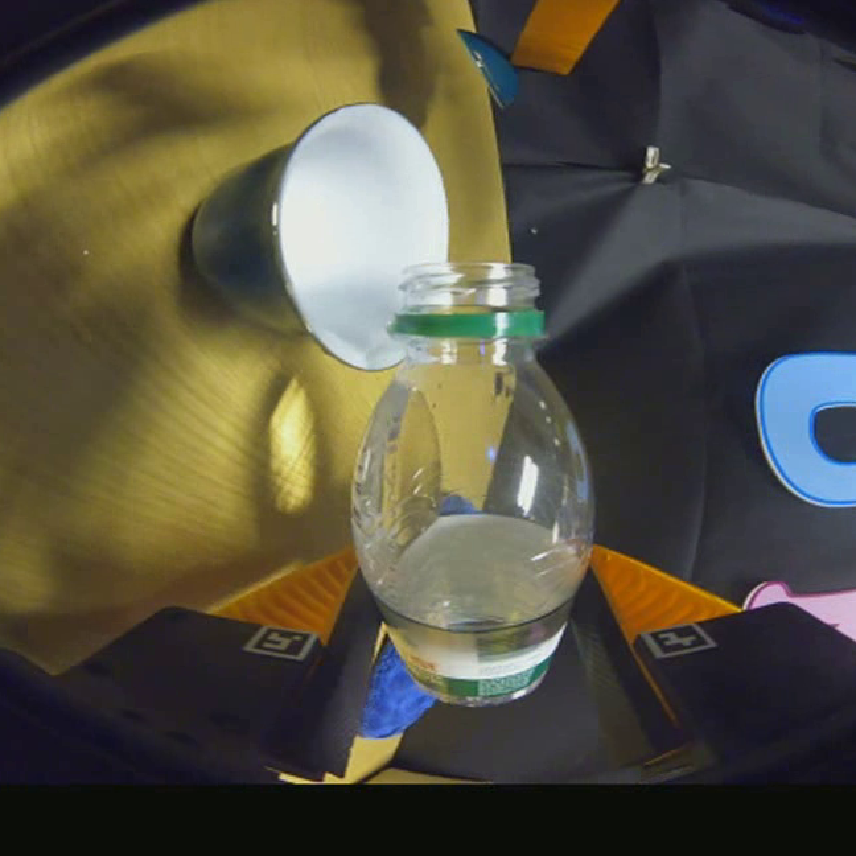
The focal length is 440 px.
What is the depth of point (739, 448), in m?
0.509
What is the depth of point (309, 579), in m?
0.112
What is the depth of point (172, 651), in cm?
6.2
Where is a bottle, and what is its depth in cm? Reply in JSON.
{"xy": [474, 494], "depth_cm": 9.3}
